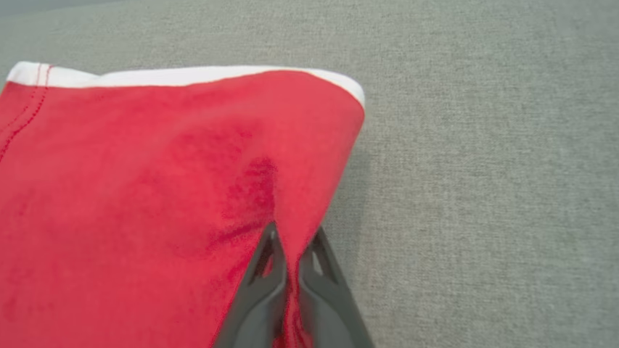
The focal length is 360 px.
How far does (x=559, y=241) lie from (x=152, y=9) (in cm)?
30.4

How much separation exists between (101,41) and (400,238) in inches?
9.84

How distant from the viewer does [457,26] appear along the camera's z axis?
227 mm

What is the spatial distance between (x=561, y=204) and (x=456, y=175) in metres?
0.042

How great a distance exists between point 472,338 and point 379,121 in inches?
4.15

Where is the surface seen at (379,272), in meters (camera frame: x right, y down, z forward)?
(0.028, 0.040, 0.144)

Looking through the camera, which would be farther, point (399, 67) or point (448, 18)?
point (448, 18)

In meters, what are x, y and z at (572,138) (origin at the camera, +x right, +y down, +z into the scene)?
(0.120, -0.016, 0.173)

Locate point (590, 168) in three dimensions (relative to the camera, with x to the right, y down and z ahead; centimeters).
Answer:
(12.2, -0.2, 16.4)

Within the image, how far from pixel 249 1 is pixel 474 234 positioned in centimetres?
22.6

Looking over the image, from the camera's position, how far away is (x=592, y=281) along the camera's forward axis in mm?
138

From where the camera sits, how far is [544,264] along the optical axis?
0.467 ft

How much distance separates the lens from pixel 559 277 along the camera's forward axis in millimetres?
139

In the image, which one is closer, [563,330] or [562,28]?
[563,330]

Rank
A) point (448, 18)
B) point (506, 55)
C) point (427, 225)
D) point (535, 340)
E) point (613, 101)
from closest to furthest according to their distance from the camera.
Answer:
point (535, 340) < point (427, 225) < point (613, 101) < point (506, 55) < point (448, 18)

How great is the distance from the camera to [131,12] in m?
0.281

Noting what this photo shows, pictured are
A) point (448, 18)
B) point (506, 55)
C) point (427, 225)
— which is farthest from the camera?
point (448, 18)

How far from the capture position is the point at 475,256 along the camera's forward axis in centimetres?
14.5

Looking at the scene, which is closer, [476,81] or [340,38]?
[476,81]

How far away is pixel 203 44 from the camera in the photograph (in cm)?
23.7

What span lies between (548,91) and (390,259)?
0.123 metres

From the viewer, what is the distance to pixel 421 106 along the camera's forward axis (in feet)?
0.622

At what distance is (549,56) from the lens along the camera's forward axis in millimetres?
205
